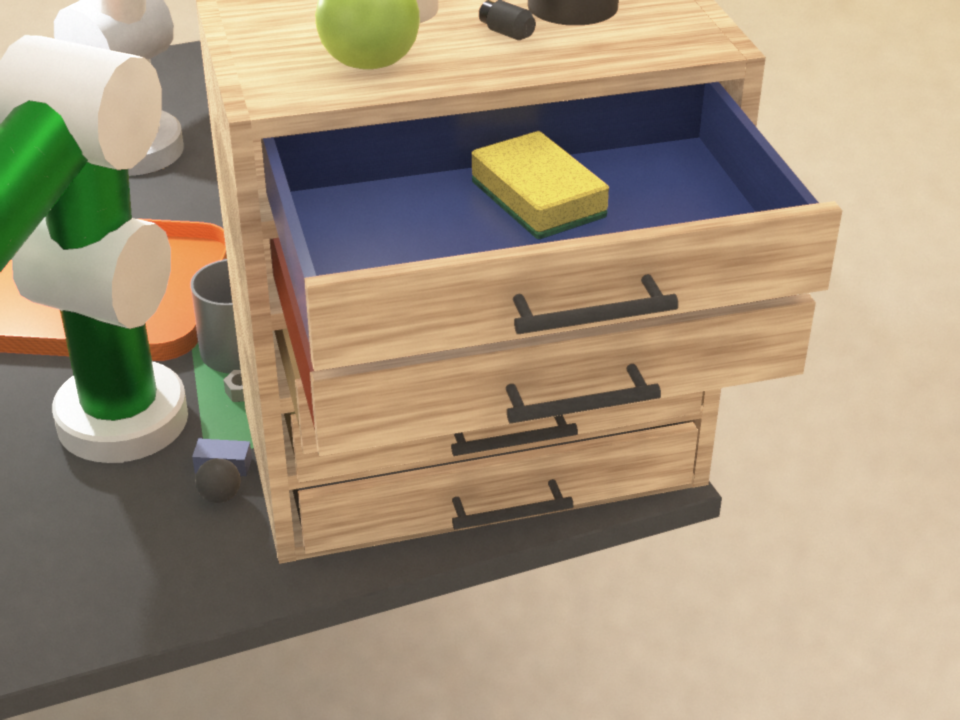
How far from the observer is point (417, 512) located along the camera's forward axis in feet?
4.44

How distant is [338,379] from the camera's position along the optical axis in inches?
40.15

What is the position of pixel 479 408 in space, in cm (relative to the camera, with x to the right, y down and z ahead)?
(0.0, 3.5, 106.9)

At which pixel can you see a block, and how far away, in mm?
(223, 451), 1453 mm

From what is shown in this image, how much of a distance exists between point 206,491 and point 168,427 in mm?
107

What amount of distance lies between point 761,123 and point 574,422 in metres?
2.12

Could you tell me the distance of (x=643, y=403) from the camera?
134.4cm

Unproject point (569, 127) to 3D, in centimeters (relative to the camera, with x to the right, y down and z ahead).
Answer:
(7.2, -18.8, 120.0)

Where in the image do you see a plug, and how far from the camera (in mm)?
(507, 19), 1176 mm

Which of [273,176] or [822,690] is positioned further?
[822,690]

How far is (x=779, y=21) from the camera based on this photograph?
3.72m

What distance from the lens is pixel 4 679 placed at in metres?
1.26

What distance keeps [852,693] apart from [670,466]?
2.657 ft

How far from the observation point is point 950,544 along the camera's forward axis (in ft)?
7.46

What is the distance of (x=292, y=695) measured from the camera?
2041 millimetres

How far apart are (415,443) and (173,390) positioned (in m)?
0.33

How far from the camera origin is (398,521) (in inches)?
53.31

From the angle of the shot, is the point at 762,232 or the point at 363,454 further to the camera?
the point at 363,454

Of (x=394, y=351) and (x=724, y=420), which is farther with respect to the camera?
(x=724, y=420)
